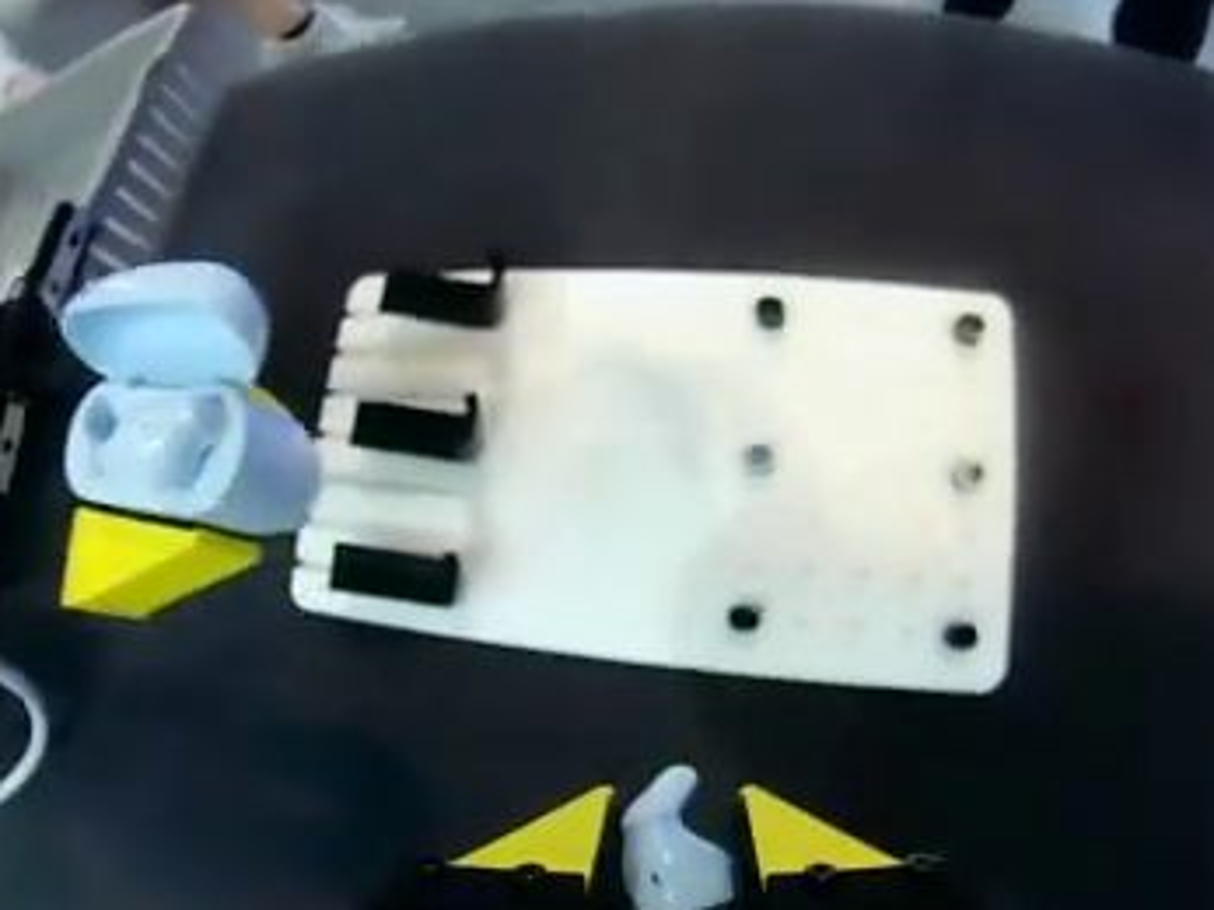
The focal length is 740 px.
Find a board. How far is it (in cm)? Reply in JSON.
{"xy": [680, 470], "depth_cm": 28.2}
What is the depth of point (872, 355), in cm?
28.0
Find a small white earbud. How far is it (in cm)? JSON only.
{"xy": [666, 852], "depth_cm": 9.3}
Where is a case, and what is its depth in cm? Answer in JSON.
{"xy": [190, 442], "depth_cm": 10.1}
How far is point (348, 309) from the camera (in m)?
0.313
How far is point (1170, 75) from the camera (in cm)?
29.1
